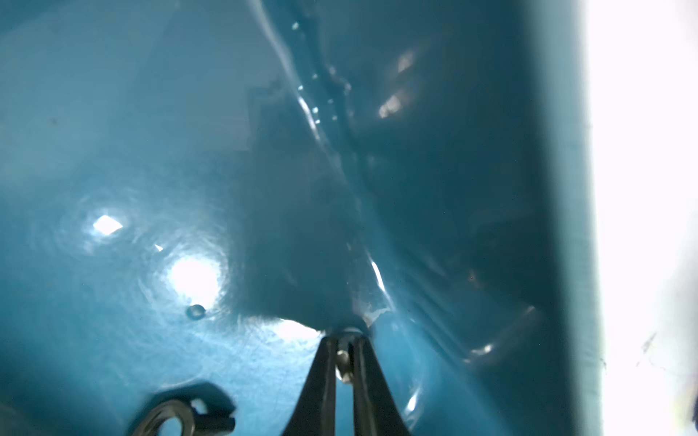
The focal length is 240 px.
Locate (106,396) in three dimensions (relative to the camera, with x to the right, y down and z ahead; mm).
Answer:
(-86, 62, 88)

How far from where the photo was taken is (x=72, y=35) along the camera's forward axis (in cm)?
6.1

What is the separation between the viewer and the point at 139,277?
80 mm

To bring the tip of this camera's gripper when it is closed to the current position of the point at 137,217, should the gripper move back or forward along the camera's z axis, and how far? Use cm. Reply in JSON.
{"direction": "back", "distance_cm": 2.0}

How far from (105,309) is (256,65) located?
0.088 meters

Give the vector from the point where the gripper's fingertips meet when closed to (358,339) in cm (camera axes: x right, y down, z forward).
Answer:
(0.5, -0.6, -0.4)

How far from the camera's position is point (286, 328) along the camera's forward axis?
0.098 meters

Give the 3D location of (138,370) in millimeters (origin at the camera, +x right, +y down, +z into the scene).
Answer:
(-75, 54, 89)

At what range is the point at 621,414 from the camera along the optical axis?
7.54 inches

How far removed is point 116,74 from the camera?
0.215 ft

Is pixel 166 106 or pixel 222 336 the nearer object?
pixel 166 106

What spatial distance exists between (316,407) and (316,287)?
0.130 feet

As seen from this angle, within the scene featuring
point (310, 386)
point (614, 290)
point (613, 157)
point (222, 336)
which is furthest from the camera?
point (614, 290)

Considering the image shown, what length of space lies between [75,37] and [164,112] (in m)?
0.023

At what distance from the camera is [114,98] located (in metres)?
0.067

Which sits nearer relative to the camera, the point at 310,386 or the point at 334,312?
the point at 310,386

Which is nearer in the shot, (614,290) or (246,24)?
(246,24)

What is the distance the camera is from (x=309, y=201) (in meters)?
0.088

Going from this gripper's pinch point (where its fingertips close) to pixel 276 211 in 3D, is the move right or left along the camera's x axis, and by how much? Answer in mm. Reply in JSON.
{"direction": "left", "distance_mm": 24}

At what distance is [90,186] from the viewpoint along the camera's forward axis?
0.230 feet

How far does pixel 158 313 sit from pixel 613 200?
214 mm

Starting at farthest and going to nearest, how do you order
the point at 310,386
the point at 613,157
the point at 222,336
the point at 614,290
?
the point at 614,290 > the point at 613,157 > the point at 222,336 > the point at 310,386

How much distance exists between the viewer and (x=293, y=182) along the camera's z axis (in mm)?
85

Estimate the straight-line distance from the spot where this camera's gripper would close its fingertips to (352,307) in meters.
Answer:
0.016

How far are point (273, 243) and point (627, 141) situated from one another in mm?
170

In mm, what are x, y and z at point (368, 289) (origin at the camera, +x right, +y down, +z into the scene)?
(10, 30, 103)

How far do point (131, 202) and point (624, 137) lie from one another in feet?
0.673
